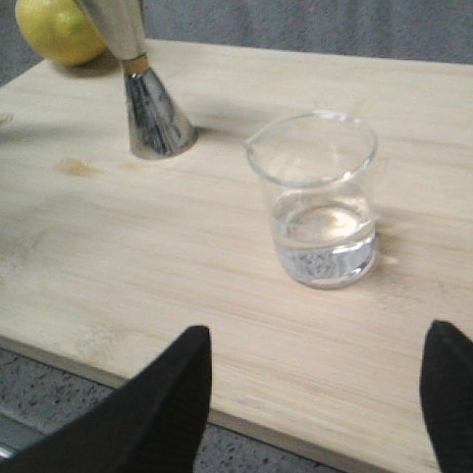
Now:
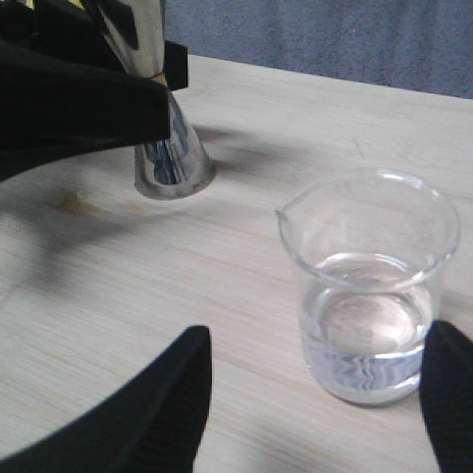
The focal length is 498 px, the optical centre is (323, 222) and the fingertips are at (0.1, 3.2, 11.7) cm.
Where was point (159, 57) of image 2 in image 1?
[140, 42]
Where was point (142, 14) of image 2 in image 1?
[123, 7]
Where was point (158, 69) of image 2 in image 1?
[140, 52]
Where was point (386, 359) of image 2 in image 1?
[338, 253]
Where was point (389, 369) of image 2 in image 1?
[342, 259]
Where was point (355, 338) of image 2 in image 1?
[314, 238]
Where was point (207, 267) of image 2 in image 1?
[196, 206]
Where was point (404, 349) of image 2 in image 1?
[350, 242]
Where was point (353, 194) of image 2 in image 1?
[303, 130]
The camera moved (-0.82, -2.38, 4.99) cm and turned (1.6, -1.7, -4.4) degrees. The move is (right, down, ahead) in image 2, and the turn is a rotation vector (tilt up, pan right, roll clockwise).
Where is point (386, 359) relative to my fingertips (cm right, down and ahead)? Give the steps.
Match in image 1: (338, 253)
Lens distortion: small
Without the rotation = (338, 253) rotated by (-1.6, 1.7, 4.4) degrees = (350, 269)
Shift in y = 269 - 359 = -90 px
Pixels from centre = 269 - 222 = 47 px
Depth = (focal length × move down - pixels from centre × move ahead) / shift = (498 × (-2.38) - 47 × 4.99) / (-90) = (-1185.24 - 234.53) / (-90) = -1419.77 / (-90) = 15.8 cm
Right of the camera = (x - centre x) × depth / focal length = (386 - 323) × 15.8 / 498 = 2.0 cm
Down from the camera = (y - centre y) × depth / focal length = (359 - 222) × 15.8 / 498 = 4.3 cm
From the fingertips = (right, down, depth) - fingertips = (2.0, 4.3, 15.8) - (0.1, 3.2, 11.7) = (1.9, 1.1, 4.1) cm
Would closing now pinch that exact spot? no
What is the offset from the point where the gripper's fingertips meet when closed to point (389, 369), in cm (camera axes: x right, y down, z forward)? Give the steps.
Match in image 1: (342, 259)
Lens distortion: small
Without the rotation = (342, 259) rotated by (-1.6, 1.7, 4.4) degrees = (353, 275)
Shift in y = 275 - 369 = -94 px
Pixels from centre = 275 - 222 = 53 px
Depth = (focal length × move down - pixels from centre × move ahead) / shift = (498 × (-2.38) - 53 × 4.99) / (-94) = (-1185.24 - 264.47) / (-94) = -1449.71 / (-94) = 15.4 cm
Right of the camera = (x - centre x) × depth / focal length = (389 - 323) × 15.4 / 498 = 2.0 cm
Down from the camera = (y - centre y) × depth / focal length = (369 - 222) × 15.4 / 498 = 4.5 cm
From the fingertips = (right, down, depth) - fingertips = (2.0, 4.5, 15.4) - (0.1, 3.2, 11.7) = (1.9, 1.3, 3.7) cm
Would closing now pinch that exact spot? no
